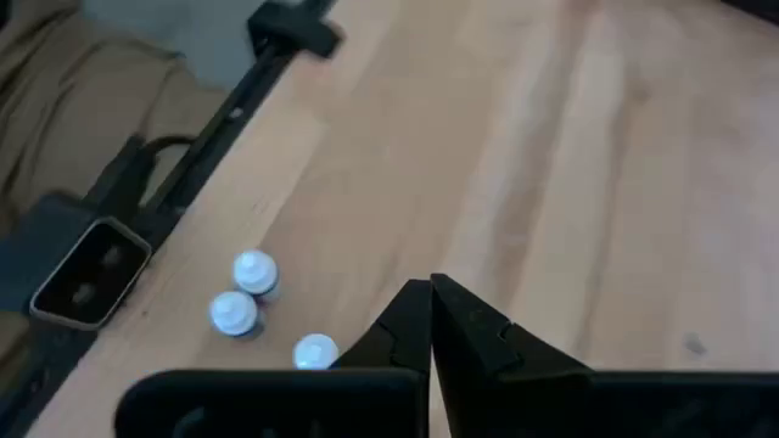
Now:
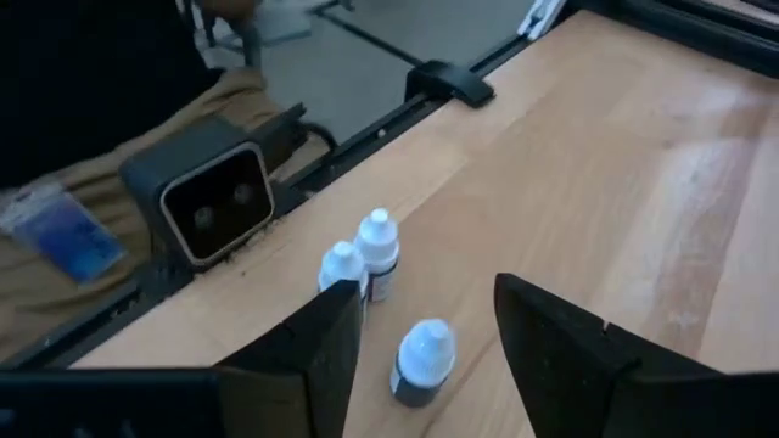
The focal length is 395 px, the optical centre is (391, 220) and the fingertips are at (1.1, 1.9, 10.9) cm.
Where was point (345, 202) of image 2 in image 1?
[219, 209]
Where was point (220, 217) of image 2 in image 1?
[100, 284]
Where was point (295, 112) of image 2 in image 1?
[133, 147]
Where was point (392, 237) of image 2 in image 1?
[265, 271]
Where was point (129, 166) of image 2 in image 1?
out of view
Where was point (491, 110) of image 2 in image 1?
[342, 55]
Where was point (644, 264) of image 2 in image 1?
[487, 200]
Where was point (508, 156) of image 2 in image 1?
[365, 112]
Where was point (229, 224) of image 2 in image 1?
[111, 286]
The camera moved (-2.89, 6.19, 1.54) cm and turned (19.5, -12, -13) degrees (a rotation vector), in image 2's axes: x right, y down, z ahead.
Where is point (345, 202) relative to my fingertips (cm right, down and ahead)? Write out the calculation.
Same point in image 1: (219, 209)
Lens distortion: small
With the camera's turn undone = (219, 209) rotated by (-19.5, 12, 13) degrees = (298, 314)
Shift in y = 314 - 202 = 112 px
Pixels from centre = 314 - 220 = 94 px
Depth = (focal length * move down - pixels from centre * move ahead) / shift = (395 * 6.19 - 94 * 1.54) / 112 = (2445.05 - 144.76) / 112 = 2300.29 / 112 = 20.5 cm
Right of the camera = (x - centre x) * depth / focal length = (345 - 391) * 20.5 / 395 = -2.4 cm
Down from the camera = (y - centre y) * depth / focal length = (202 - 220) * 20.5 / 395 = -0.9 cm
From the fingertips = (right, down, depth) - fingertips = (-2.4, -0.9, 20.5) - (1.1, 1.9, 10.9) = (-3.5, -2.8, 9.6) cm
Between the fingers? no
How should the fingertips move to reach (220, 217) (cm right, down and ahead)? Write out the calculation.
Same point in image 1: (100, 284)
Lens distortion: small
With the camera's turn undone = (100, 284) rotated by (-19.5, 12, 13) degrees = (173, 357)
Shift in y = 357 - 217 = 140 px
Pixels from centre = 357 - 220 = 137 px
Depth = (focal length * move down - pixels from centre * move ahead) / shift = (395 * 6.19 - 137 * 1.54) / 140 = (2445.05 - 210.98) / 140 = 2234.07 / 140 = 16.0 cm
Right of the camera = (x - centre x) * depth / focal length = (220 - 391) * 16.0 / 395 = -6.9 cm
Down from the camera = (y - centre y) * depth / focal length = (217 - 220) * 16.0 / 395 = -0.1 cm
From the fingertips = (right, down, depth) - fingertips = (-6.9, -0.1, 16.0) - (1.1, 1.9, 10.9) = (-8.0, -2.0, 5.1) cm
Between the fingers? no
